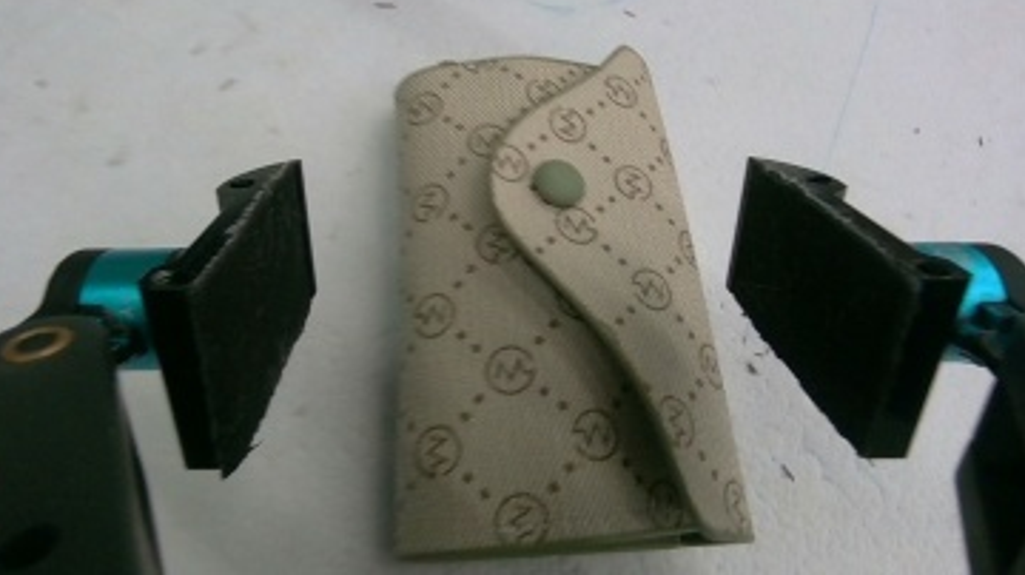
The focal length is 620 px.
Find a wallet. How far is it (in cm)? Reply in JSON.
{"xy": [568, 451], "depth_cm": 11.3}
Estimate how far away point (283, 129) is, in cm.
15.6
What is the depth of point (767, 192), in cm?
10.1
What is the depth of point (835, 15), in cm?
20.7
